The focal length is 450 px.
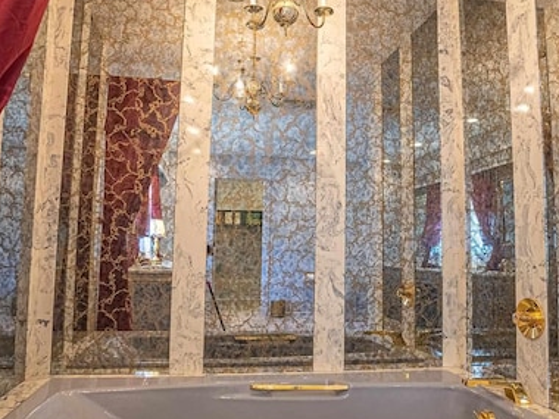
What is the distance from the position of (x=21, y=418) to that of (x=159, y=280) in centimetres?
73

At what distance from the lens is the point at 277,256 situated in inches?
82.7

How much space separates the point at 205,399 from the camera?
1.81 meters

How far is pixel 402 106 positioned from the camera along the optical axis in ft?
7.40

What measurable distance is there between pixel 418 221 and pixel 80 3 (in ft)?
6.25

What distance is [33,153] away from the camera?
1850 millimetres

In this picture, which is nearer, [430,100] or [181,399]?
[181,399]

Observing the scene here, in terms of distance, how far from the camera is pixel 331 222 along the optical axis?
212cm

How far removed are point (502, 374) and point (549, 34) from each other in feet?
4.46

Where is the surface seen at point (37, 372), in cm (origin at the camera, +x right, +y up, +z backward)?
(-103, -70, -191)

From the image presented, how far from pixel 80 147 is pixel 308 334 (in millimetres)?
1350

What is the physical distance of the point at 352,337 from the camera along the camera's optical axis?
2102 millimetres

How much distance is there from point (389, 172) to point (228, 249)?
2.86 feet

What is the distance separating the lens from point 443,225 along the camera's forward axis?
2189 mm

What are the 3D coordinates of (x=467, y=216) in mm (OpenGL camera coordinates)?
(900, -36, -2128)

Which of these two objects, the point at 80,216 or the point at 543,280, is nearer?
the point at 543,280

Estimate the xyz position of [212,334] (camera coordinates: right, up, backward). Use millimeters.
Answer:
(-303, -568, -2021)

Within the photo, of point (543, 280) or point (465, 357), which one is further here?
point (465, 357)

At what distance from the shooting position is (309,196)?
212 centimetres

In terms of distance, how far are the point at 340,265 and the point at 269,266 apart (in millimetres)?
335

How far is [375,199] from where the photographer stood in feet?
7.13
